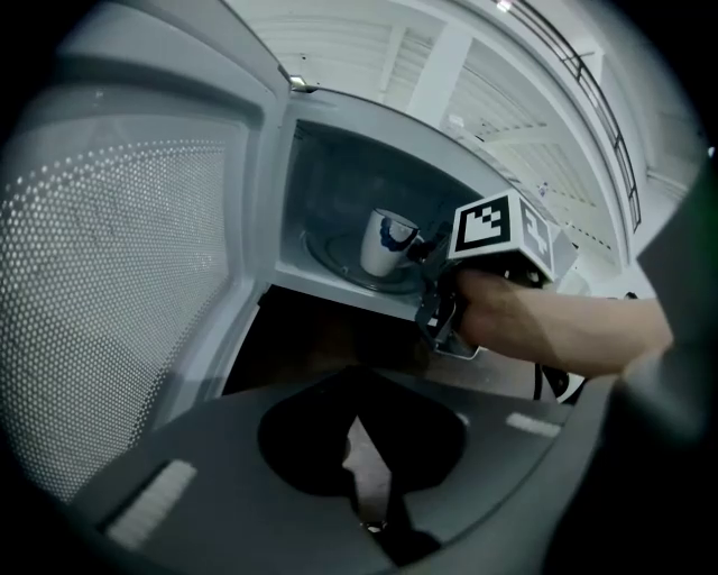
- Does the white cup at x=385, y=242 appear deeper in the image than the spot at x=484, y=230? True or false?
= true
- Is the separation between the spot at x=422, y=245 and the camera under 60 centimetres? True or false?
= true
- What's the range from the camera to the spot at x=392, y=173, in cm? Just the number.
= 33.6
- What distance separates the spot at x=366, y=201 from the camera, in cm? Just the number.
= 38.5
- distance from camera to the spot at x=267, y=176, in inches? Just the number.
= 4.8
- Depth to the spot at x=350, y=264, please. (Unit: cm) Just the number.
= 27.4
